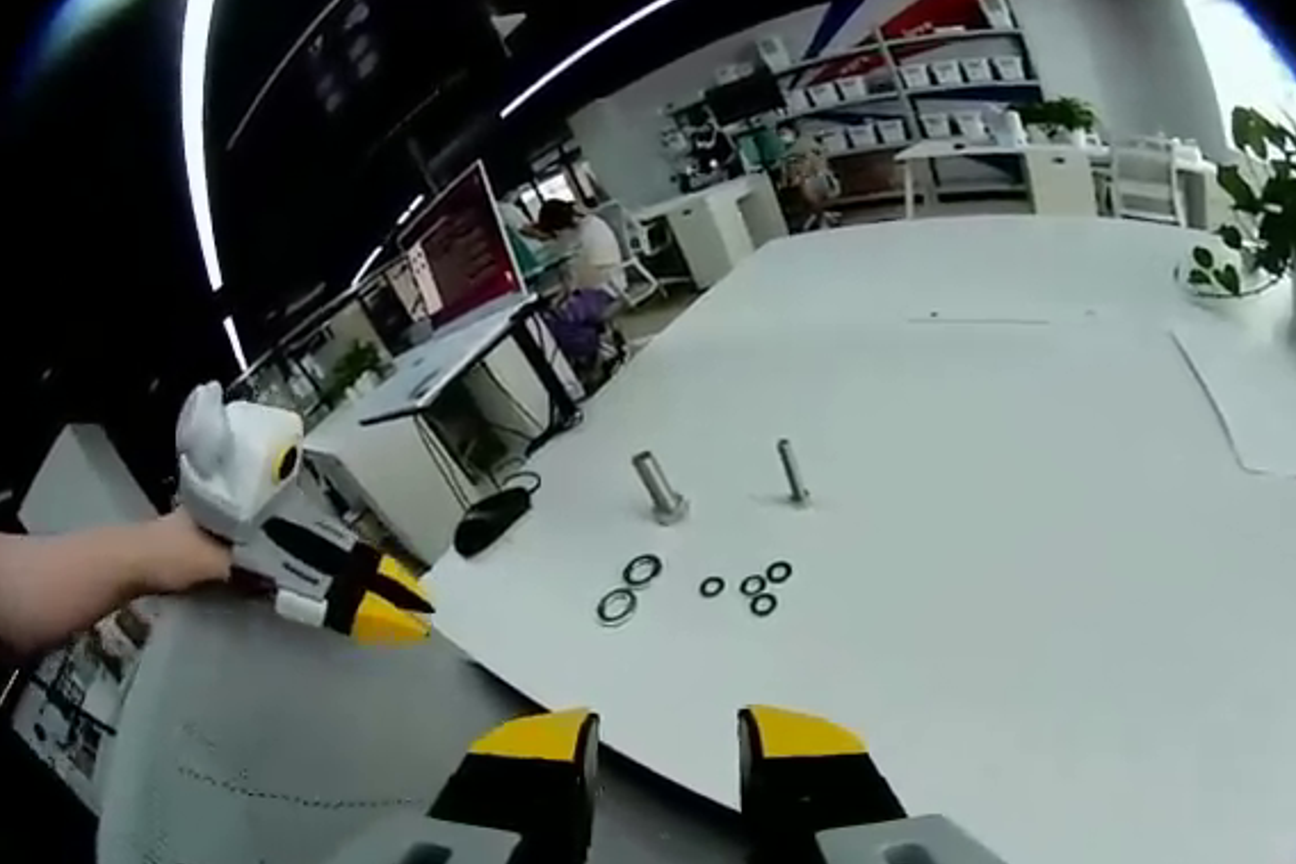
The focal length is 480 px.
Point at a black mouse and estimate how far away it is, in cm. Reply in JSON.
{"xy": [493, 514], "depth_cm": 55.6}
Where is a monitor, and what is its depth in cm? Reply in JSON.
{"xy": [459, 251], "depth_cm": 71.7}
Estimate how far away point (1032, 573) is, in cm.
22.7
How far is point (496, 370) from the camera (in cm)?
228.3
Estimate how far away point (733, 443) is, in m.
0.48
